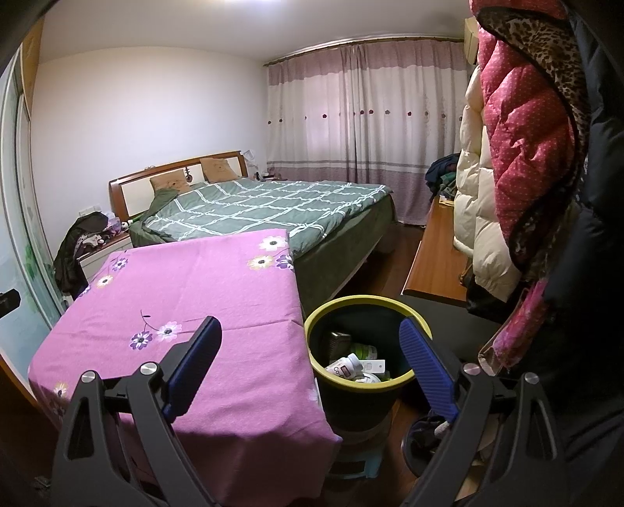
The distance between the lens and the spot at (260, 117) is 3.29 m.
Between the dark label at pixel (344, 367) and the spot at (178, 89), the one lying at greater depth is the spot at (178, 89).
Relative to the camera, the small white box at pixel (373, 366) sits at a depth of 0.44 m.
Comparing how far the spot at (321, 56) and the spot at (464, 93) are from the camera, the farther is the spot at (321, 56).
Seen from the camera, the spot at (235, 151) lies at a depth of 3.07 m.
Looking through the camera, the spot at (385, 434) is about 0.48 m away.
Judging by eye, the spot at (447, 386) is 0.07 m from the camera.
